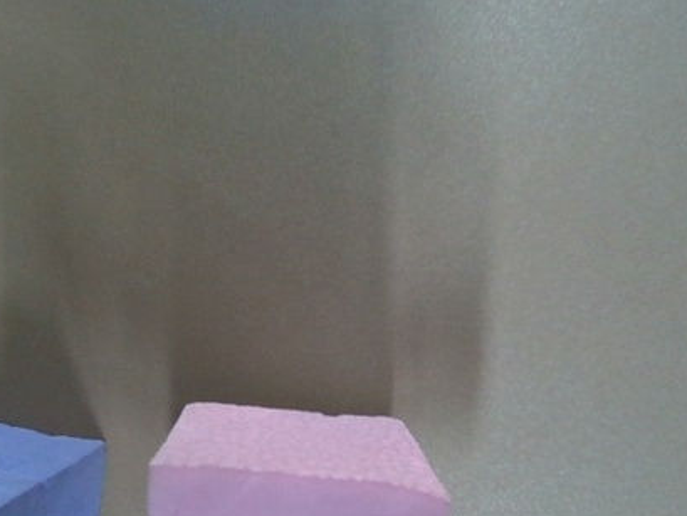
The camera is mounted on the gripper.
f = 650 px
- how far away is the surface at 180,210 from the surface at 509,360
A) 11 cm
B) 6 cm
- A) 11 cm
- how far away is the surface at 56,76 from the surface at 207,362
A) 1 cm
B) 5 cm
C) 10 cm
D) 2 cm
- C) 10 cm
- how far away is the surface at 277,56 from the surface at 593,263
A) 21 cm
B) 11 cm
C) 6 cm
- B) 11 cm
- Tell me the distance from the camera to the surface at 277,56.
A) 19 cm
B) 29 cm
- A) 19 cm
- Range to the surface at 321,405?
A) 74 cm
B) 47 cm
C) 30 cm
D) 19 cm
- D) 19 cm
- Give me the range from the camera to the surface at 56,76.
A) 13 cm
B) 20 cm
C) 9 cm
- B) 20 cm
